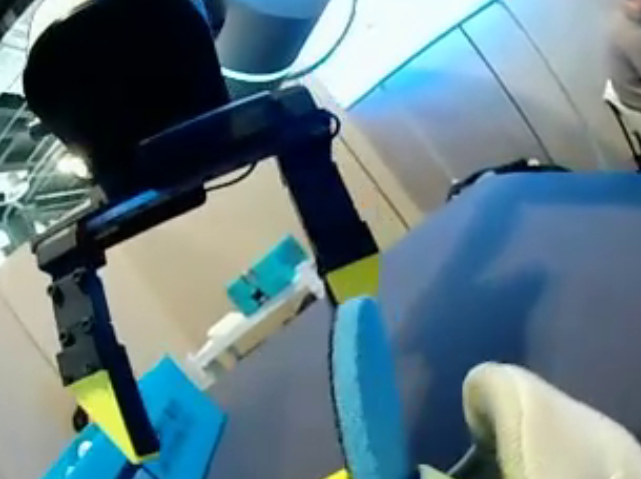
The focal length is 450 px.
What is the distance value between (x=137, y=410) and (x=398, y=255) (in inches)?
28.19

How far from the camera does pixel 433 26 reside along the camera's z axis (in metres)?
1.62

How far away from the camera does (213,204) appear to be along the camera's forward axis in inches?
94.79

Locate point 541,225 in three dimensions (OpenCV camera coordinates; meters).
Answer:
(0.255, -0.021, 0.474)

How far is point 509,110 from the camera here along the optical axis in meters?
1.94

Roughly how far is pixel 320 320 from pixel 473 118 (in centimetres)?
159.1

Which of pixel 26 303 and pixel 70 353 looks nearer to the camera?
pixel 70 353

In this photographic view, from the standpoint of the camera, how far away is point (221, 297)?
252.4 centimetres

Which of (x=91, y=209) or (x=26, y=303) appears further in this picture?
(x=26, y=303)

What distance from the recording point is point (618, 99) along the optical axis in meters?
1.48

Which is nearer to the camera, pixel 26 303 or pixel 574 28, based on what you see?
pixel 574 28

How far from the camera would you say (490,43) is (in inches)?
72.16

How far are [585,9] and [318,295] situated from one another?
6.257ft

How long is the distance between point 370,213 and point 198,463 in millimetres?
1841

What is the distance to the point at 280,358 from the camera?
74.6 centimetres

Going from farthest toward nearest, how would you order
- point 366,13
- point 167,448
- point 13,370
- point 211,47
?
point 13,370
point 366,13
point 167,448
point 211,47

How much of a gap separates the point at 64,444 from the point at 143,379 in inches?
73.76

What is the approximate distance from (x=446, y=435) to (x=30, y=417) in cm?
228.7

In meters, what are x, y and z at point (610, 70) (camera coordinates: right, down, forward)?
(1.152, -0.755, 1.466)

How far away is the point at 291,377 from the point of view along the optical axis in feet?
2.04

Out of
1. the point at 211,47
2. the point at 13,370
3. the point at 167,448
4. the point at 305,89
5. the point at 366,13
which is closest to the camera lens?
the point at 211,47

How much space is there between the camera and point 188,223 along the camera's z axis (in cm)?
246.5

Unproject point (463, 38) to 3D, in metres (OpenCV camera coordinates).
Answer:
(0.636, -0.978, 1.892)
